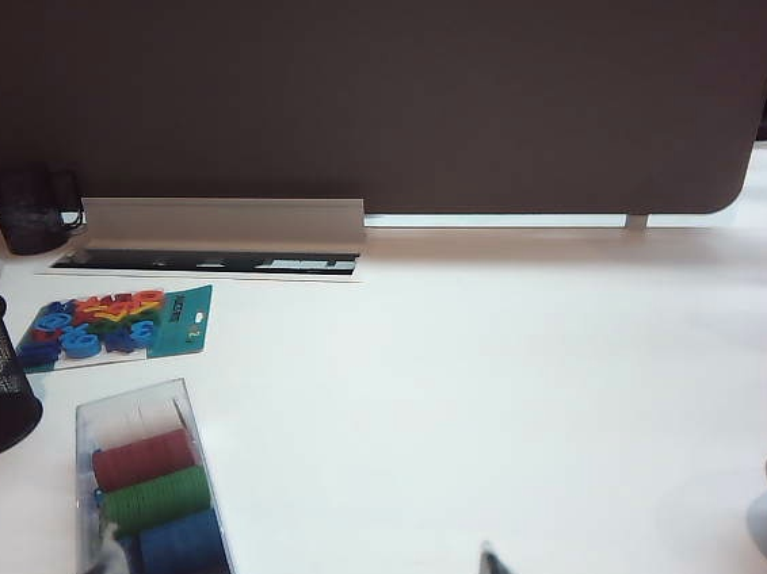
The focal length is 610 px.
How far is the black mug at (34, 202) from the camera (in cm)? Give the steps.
Actual size ≈ 10.5 cm
Endpoints: (25, 166), (46, 250)
Size in pixels = √((46 - 25)² + (250 - 166)²) = 87 px
Distance = focal length · actual size / size in pixels = 610 · 10.5 / 87 = 73.6 cm
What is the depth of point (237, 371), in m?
0.530
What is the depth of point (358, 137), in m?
0.722
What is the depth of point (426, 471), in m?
0.412
